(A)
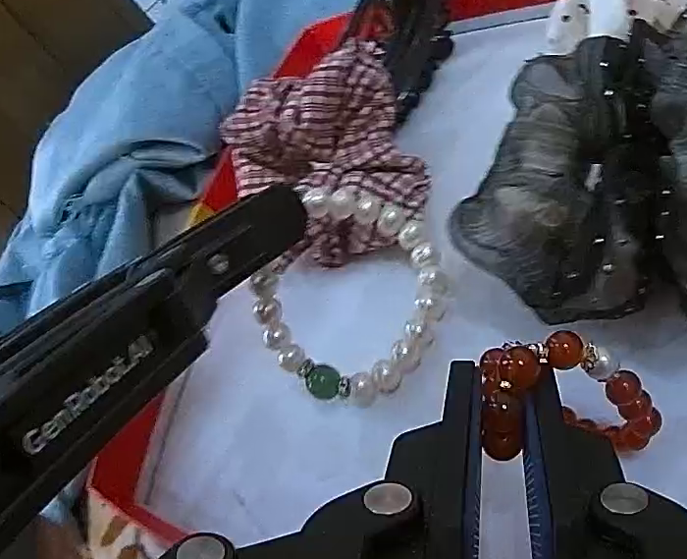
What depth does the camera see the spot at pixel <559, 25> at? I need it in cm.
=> about 20.2cm
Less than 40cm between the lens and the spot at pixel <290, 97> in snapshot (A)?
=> yes
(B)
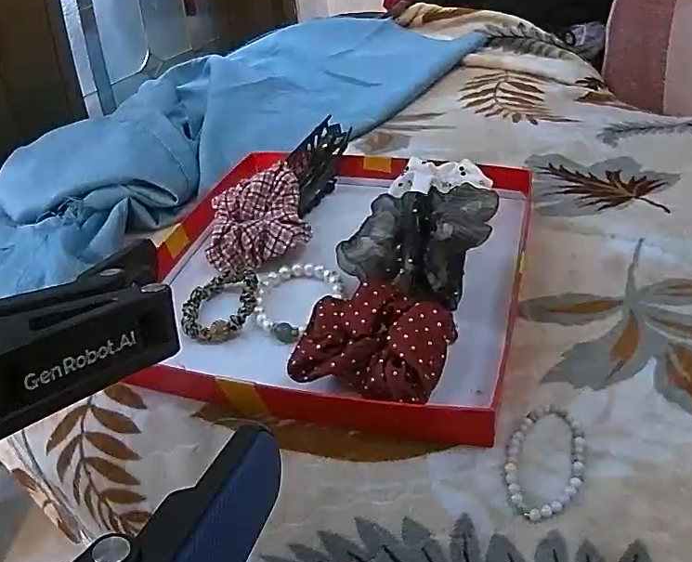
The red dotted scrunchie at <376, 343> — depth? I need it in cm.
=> about 31.1cm
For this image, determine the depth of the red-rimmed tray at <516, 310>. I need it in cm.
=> about 36.1cm
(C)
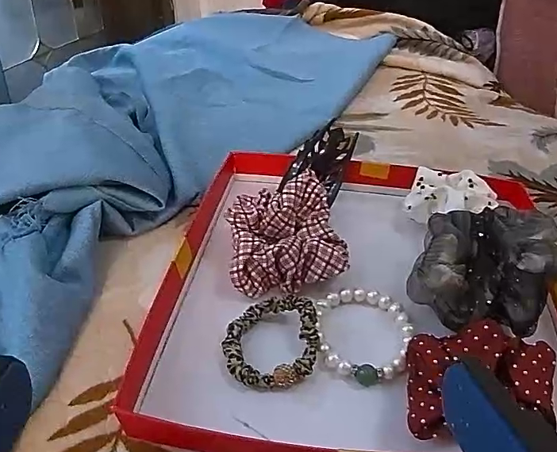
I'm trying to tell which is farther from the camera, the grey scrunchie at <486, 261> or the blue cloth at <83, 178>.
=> the blue cloth
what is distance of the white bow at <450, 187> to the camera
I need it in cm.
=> about 36.7cm
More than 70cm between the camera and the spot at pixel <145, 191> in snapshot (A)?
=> no
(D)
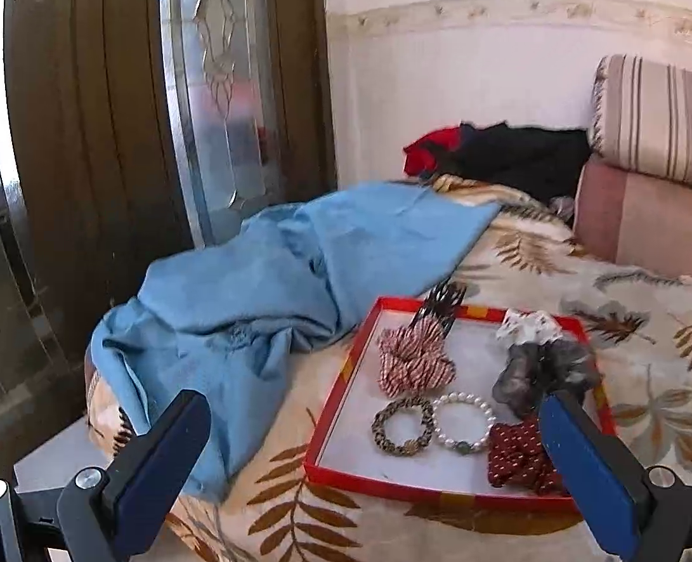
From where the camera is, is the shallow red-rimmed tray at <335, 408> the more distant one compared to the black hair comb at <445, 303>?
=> no
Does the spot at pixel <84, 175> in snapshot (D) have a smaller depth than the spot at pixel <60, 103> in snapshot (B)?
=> yes
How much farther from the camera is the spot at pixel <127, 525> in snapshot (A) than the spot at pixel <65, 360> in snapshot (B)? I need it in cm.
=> 12.8cm
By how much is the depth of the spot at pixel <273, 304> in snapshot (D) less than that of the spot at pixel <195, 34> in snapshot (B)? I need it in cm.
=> 74.5cm
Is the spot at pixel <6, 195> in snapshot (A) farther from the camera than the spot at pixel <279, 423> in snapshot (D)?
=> yes
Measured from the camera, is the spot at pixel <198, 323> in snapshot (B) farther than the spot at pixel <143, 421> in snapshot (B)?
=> yes
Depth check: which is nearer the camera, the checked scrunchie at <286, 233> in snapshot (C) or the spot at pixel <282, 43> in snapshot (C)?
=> the checked scrunchie at <286, 233> in snapshot (C)
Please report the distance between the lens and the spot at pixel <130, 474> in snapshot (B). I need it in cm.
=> about 31.8cm
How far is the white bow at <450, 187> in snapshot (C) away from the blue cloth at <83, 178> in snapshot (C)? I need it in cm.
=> about 28.2cm
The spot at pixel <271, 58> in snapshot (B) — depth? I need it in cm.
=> about 84.6cm
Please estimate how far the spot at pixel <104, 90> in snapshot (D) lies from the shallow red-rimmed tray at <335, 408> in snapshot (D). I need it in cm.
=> about 87.9cm
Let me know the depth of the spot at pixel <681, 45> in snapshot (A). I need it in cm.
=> about 12.4cm
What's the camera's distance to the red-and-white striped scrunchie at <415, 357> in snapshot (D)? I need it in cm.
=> about 38.3cm
